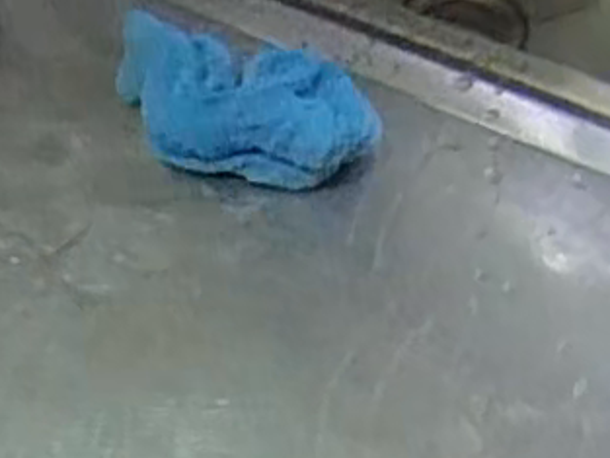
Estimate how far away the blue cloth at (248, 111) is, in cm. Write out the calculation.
Edges: (116, 76), (379, 140)
Real span: about 15.9 cm
Apparent span = sqrt((379 - 116)^2 + (140 - 76)^2) = 271 px
Focal length: about 1250 px
Distance from the camera = focal length * real span / apparent span = 1250 * 15.9 / 271 = 73.3 cm
